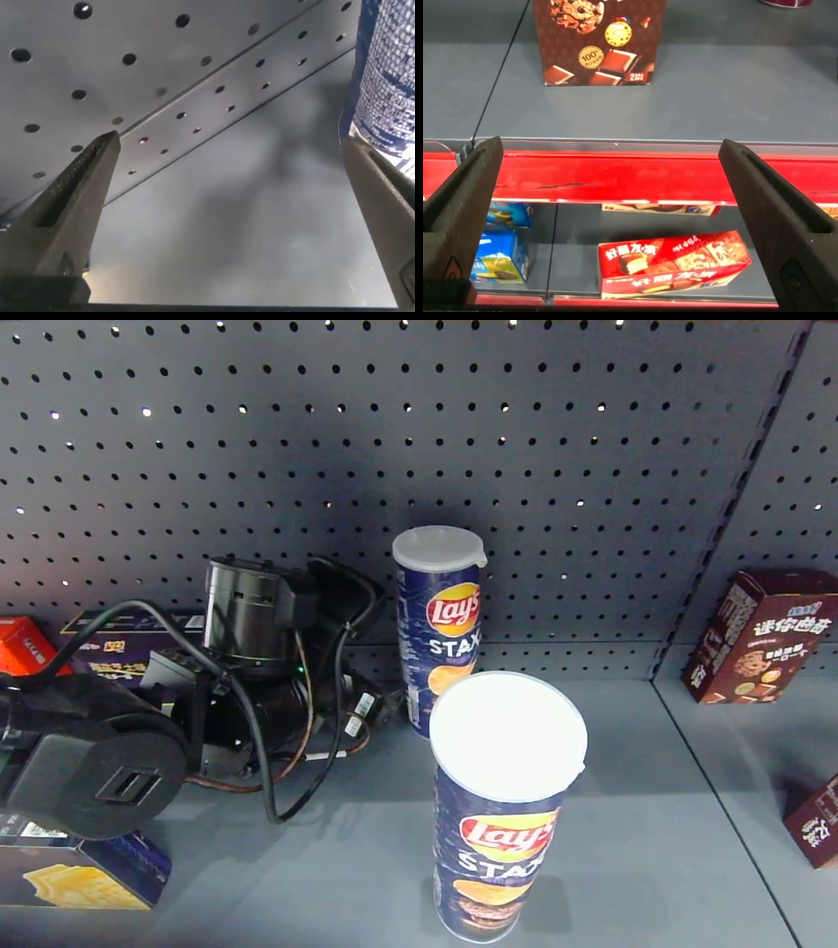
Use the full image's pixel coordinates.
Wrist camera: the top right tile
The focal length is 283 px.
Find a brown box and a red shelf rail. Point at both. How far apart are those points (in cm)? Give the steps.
Brown box: pixel (598, 39), depth ≈ 21.5 cm
Red shelf rail: pixel (594, 165), depth ≈ 20.9 cm
Offset in the image plane ≈ 9.6 cm
Depth offset = 21.5 - 20.9 = 0.6 cm
Distance = √(offset in the image plane² + depth offset²) = √(9.6² + 0.6²) = 9.6 cm
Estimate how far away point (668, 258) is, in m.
0.467
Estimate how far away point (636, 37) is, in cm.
21.5
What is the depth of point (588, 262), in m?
0.567
